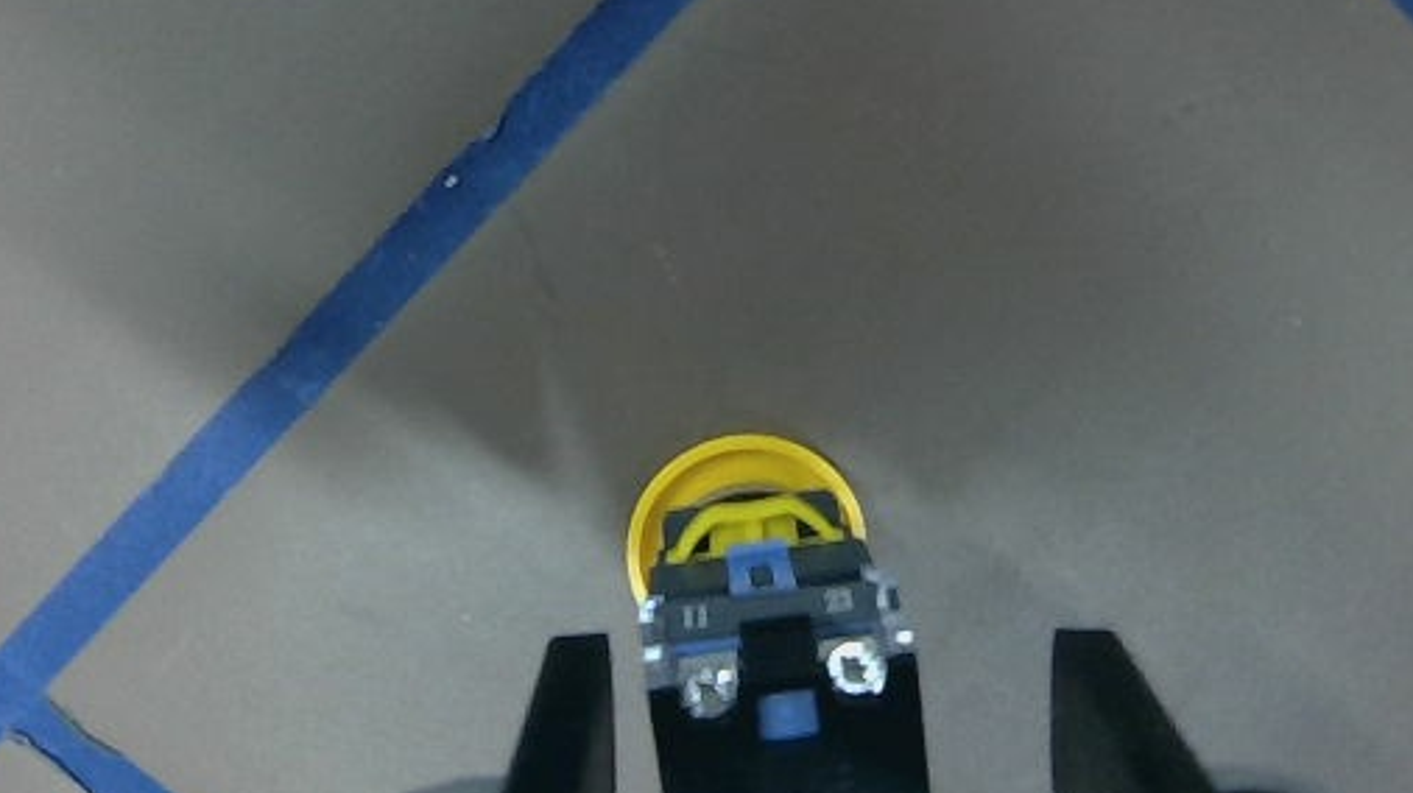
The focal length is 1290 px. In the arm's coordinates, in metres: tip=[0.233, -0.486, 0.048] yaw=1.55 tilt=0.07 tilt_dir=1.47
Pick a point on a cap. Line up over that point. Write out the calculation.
Cap: pixel (738, 498)
Spot straight below the gripper: (829, 701)
Offset right in the picture ≈ -0.008 m
Offset up in the picture ≈ 0.016 m
Picture right, in the arm's axes = (cos(yaw), sin(yaw)) = (cos(1.55), sin(1.55)) = (0.021, 1.000)
Picture up, in the arm's axes = (-sin(yaw), cos(yaw)) = (-1.000, 0.021)
Move = offset right * picture right + offset up * picture up = -0.008 * (0.021, 1.000) + 0.016 * (-1.000, 0.021) = (-0.016, -0.008) m
New position = tip + move = (0.233, -0.486) + (-0.016, -0.008) = (0.217, -0.494) m
Length of the move = sqrt((-0.016)^2 + (-0.008)^2) = 0.018 m
Already lined up (within 0.02 m)? 0.018 < 0.02, so yes
